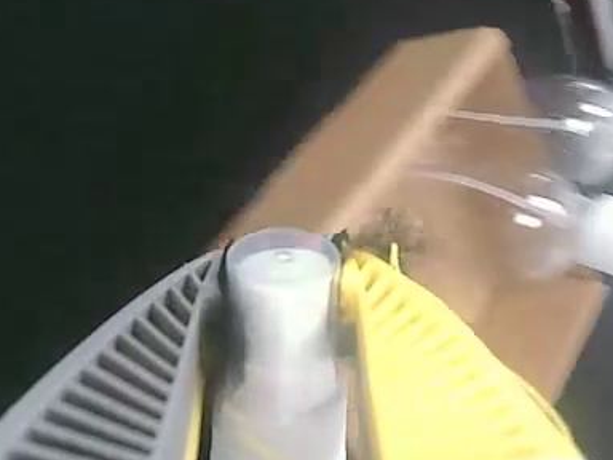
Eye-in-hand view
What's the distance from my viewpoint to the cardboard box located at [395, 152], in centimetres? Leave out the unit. 24
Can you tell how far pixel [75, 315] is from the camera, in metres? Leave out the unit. 0.23
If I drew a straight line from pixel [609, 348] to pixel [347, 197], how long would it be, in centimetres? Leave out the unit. 30
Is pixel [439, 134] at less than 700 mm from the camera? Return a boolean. True
